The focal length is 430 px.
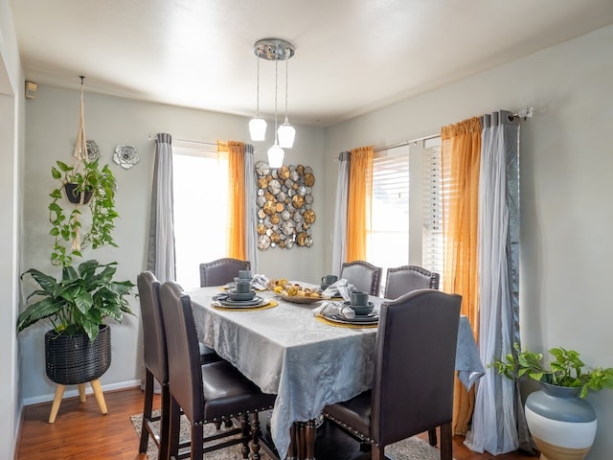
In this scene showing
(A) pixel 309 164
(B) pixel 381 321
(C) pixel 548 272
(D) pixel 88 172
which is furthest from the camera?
(A) pixel 309 164

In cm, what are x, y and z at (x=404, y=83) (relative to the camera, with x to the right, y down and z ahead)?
(77, -114, 334)

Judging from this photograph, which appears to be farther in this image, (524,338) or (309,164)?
(309,164)

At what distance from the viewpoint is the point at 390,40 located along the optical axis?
255 centimetres

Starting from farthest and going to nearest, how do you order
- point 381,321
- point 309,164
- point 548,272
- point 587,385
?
point 309,164 > point 548,272 > point 587,385 > point 381,321

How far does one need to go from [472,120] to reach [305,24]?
4.55ft

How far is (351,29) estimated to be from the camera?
7.91ft

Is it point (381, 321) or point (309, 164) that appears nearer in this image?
point (381, 321)

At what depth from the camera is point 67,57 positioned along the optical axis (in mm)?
2883

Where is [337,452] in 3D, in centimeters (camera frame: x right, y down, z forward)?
(19, 139, 266)

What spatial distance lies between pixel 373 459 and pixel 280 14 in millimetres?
2191

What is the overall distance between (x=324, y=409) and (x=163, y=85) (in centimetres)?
272

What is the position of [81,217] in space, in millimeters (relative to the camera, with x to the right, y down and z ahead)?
(-1859, -107, 3539)

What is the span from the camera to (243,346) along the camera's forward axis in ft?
6.79

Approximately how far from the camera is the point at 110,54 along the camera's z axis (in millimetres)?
2822

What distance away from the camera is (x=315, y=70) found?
307 cm

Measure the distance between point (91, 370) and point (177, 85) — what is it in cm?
225

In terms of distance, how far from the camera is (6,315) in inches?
90.5

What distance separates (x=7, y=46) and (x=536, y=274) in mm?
3205

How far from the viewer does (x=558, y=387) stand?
2.33 metres

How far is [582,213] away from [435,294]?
4.19 ft

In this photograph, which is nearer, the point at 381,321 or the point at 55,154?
the point at 381,321

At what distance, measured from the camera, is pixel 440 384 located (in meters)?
1.95
